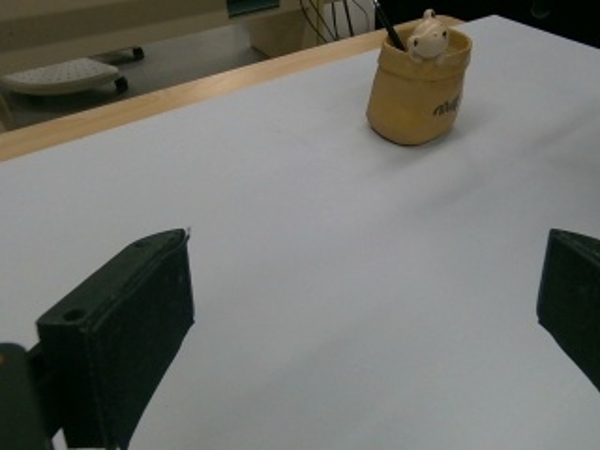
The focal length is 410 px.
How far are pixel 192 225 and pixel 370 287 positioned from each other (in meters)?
0.131

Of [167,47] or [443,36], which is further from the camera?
[167,47]

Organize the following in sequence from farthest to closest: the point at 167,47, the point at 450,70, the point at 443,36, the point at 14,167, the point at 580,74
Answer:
the point at 167,47 > the point at 580,74 > the point at 14,167 > the point at 450,70 > the point at 443,36

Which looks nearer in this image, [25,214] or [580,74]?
[25,214]

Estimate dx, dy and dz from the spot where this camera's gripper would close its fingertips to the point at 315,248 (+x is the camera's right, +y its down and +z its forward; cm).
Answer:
(-0.6, 0.9, 15.7)

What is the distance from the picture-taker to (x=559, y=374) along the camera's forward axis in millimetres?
199

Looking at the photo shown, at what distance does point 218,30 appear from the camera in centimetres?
224.3

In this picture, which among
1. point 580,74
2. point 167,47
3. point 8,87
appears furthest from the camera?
point 167,47

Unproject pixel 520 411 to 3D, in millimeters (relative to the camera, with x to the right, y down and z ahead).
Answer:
(105, 89, 187)

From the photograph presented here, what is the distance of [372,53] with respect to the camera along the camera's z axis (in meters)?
0.509

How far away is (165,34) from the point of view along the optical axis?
1369 mm

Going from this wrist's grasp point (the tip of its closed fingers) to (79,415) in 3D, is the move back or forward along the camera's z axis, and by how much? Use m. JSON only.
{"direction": "back", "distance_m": 0.047}

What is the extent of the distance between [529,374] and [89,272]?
260 millimetres

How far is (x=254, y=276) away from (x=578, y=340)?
19.3cm

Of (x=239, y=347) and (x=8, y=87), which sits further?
(x=8, y=87)

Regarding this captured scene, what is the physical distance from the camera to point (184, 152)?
0.355 meters

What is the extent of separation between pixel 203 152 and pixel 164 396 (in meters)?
0.213

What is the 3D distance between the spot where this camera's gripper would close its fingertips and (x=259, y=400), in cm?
12.2

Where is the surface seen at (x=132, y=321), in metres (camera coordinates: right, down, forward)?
(-0.029, 0.017, 0.072)

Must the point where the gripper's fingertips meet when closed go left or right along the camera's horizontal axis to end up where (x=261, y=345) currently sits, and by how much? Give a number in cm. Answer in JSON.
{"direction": "left", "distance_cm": 3.7}

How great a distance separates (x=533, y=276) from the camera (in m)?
0.245

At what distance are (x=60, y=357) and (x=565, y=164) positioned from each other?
378mm

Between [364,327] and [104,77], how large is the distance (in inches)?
70.77

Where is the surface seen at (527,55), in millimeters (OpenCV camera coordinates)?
(290, -216, 498)

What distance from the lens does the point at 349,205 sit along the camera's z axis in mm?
299

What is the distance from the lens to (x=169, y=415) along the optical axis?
0.194 m

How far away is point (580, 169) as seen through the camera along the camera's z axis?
0.322 meters
